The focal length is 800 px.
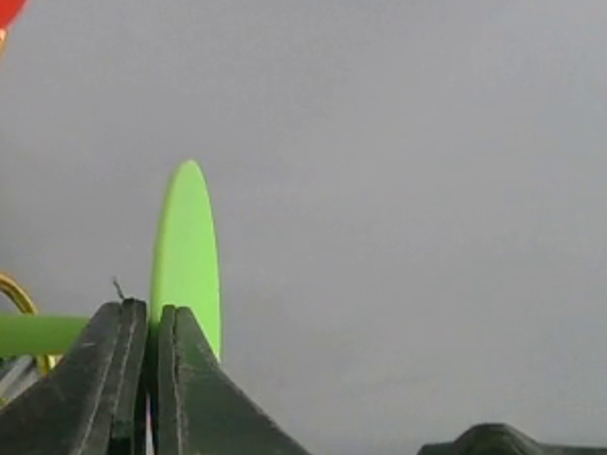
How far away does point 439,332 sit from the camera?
0.767 metres

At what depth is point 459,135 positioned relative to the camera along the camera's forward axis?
679mm

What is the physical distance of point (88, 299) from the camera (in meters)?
0.771

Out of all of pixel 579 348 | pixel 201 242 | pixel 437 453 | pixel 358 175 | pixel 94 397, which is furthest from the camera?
pixel 579 348

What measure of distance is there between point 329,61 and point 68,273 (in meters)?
0.325

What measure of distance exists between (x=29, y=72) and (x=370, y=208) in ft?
1.051

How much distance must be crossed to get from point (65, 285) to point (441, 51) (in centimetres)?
41.0

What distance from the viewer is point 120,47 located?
65.2 cm

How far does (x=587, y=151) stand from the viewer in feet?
2.230

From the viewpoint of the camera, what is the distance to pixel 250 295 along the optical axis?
0.760 metres

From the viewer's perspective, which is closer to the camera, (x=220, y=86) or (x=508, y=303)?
(x=220, y=86)

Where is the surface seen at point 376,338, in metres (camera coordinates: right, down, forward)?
(0.067, 0.105, 0.773)

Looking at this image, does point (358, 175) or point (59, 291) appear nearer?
point (358, 175)

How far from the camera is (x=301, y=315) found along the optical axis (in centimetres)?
76.8

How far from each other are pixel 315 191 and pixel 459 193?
12.2 centimetres

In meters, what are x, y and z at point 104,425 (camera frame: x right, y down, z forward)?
(-0.022, 0.022, 0.084)

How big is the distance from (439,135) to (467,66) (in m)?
0.061

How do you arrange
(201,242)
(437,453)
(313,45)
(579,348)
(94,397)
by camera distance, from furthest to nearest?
(579,348), (313,45), (437,453), (201,242), (94,397)

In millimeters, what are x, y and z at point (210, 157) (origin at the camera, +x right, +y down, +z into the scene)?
(-83, -61, 697)

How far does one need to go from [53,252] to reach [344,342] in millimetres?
293

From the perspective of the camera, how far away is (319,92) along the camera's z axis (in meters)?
0.667

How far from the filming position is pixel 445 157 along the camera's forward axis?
0.688 metres

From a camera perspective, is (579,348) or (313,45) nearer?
(313,45)
